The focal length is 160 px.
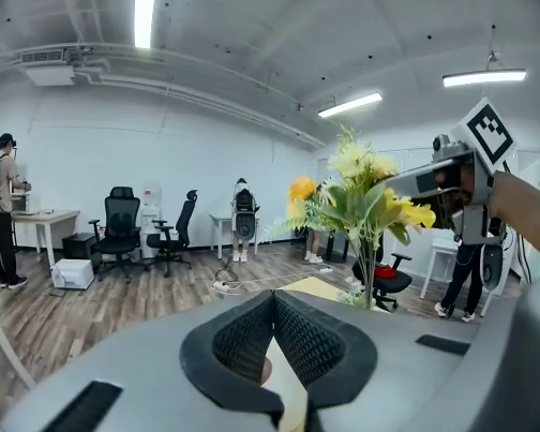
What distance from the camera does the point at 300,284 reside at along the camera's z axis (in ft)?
2.500

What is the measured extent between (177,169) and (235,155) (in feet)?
4.367

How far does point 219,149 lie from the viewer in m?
3.366

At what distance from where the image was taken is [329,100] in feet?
11.773

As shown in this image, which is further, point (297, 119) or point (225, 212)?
point (297, 119)

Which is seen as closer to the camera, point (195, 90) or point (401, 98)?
point (195, 90)

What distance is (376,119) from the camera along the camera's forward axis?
3331 mm

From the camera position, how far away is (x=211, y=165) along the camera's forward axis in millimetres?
3309

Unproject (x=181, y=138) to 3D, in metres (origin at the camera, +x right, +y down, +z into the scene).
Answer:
(-1.793, -1.554, 2.874)

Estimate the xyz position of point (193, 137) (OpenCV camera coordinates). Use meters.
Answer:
(-1.599, -1.622, 3.008)

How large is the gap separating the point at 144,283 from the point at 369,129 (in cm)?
555.1

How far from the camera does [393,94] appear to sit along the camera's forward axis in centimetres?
282.3

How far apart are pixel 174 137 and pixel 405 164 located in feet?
16.331

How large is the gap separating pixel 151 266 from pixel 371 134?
5.501 meters

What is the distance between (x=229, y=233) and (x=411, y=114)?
5175 millimetres

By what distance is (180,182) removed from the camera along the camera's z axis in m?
2.976

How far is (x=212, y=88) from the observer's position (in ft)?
9.409

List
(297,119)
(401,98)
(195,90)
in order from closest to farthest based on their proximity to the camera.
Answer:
(195,90) < (401,98) < (297,119)

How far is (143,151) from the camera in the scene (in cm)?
248.1

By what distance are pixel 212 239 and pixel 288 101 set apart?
12.768 ft

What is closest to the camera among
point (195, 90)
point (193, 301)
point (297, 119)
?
point (193, 301)

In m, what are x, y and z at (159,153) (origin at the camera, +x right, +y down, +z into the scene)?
(-2.131, -1.183, 2.662)
